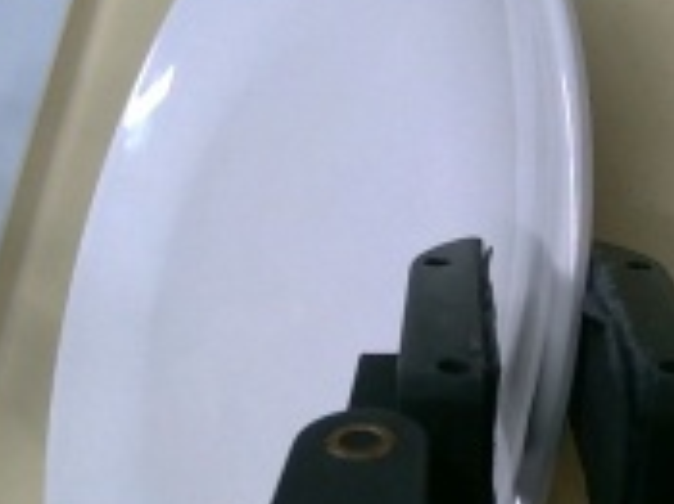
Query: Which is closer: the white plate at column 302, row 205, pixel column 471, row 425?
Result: Pixel column 471, row 425 is closer.
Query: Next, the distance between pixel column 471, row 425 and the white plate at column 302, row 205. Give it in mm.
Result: Looks like 129 millimetres.
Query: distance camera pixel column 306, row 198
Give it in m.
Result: Depth: 0.199 metres.
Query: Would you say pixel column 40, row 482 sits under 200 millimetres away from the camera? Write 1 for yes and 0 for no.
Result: 0
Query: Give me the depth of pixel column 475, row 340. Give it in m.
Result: It's 0.083 metres away.
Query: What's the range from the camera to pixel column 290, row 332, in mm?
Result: Looks like 194 millimetres.
